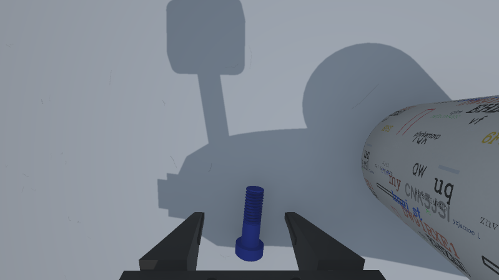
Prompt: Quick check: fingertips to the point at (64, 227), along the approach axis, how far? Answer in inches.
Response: ~1.4 in

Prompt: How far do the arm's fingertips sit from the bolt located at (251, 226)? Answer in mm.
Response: ~10 mm

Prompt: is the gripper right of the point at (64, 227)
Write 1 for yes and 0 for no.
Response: 1

